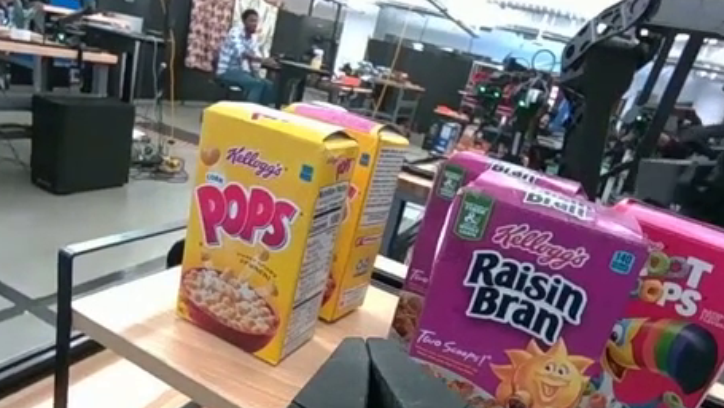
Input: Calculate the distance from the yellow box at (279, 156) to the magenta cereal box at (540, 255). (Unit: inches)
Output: 5.1 inches
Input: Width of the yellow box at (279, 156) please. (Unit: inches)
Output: 3.2 inches
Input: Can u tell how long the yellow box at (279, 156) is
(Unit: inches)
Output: 5.1 inches
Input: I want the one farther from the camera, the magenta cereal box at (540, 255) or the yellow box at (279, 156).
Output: The yellow box
